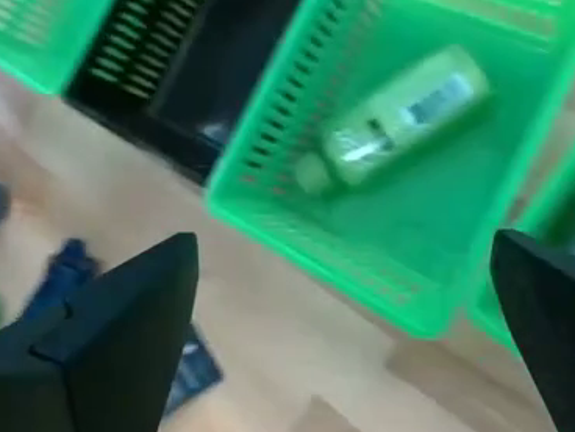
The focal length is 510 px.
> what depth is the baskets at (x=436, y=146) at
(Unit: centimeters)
23.9
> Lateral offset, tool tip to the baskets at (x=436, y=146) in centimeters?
right 4.9
